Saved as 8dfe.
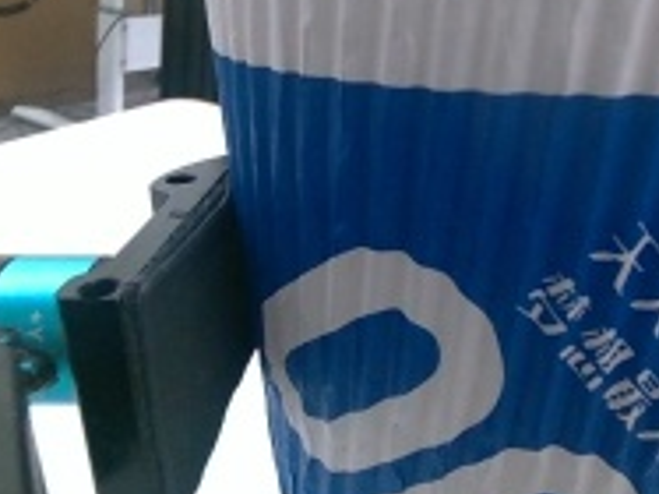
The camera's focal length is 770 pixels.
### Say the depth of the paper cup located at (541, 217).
0.063 m

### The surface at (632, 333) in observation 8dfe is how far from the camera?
0.067 m

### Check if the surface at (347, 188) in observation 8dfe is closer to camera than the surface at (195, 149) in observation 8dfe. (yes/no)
yes

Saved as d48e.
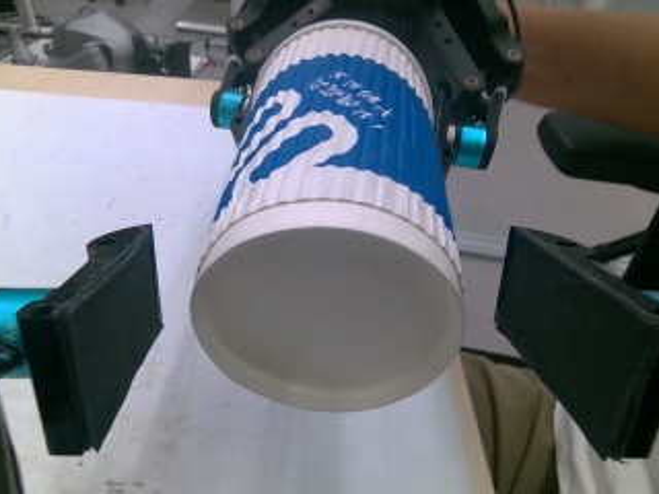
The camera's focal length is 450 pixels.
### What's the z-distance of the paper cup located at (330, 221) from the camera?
0.075 m

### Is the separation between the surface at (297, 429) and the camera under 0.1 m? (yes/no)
no

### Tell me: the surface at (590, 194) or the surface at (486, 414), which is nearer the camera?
the surface at (486, 414)

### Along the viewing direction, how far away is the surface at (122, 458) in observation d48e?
0.199 m

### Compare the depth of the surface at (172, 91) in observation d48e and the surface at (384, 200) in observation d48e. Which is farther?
the surface at (172, 91) in observation d48e

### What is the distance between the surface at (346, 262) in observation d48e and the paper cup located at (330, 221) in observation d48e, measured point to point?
0.008 m

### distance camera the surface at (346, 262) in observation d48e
0.078 m

